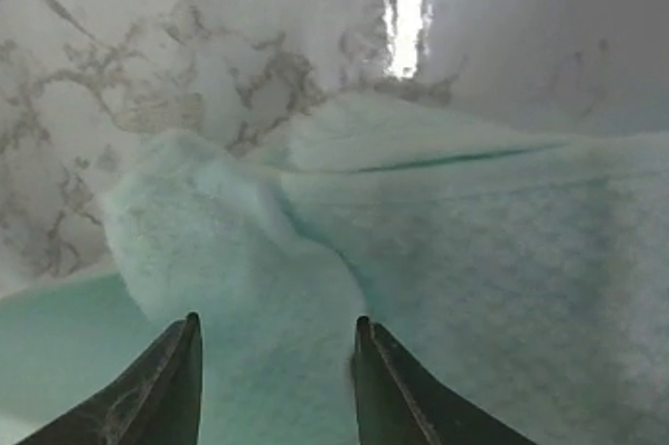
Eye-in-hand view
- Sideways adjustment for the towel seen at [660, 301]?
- right: 6.6 cm
